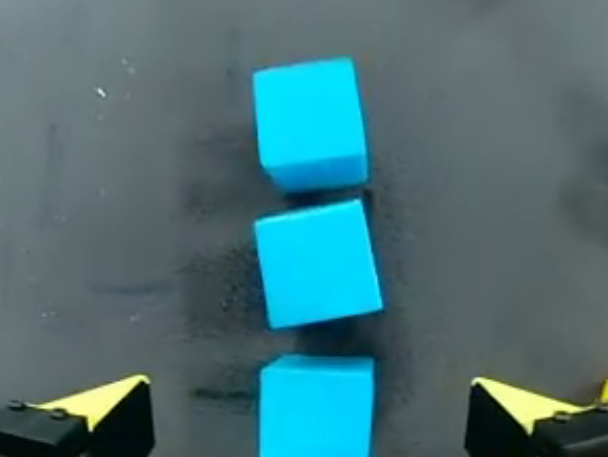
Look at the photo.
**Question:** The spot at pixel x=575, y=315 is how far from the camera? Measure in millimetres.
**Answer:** ~130 millimeters

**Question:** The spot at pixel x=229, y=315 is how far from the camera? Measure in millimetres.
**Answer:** ~149 millimeters

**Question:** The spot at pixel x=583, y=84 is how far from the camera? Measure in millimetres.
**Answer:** ~141 millimeters

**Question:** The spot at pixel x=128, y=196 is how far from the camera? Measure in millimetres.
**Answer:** ~162 millimeters

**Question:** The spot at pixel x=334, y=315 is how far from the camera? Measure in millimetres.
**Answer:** ~115 millimeters

